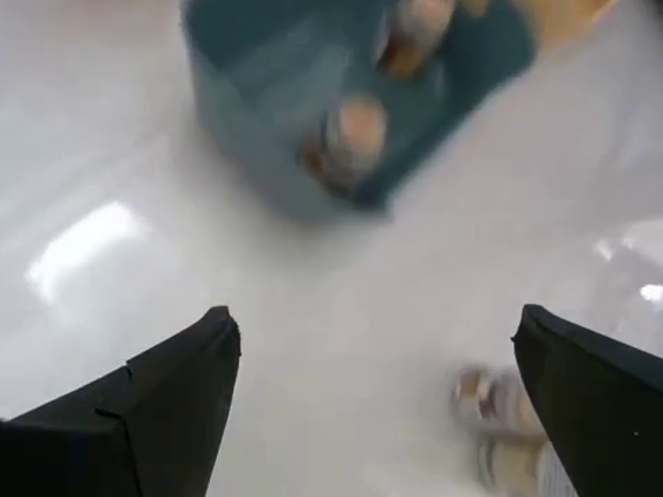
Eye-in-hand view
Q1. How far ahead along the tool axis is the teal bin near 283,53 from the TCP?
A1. approximately 23.0 centimeters

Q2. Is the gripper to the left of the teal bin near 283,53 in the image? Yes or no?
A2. no

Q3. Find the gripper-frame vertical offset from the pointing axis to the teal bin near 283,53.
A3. up: 7.9 centimeters

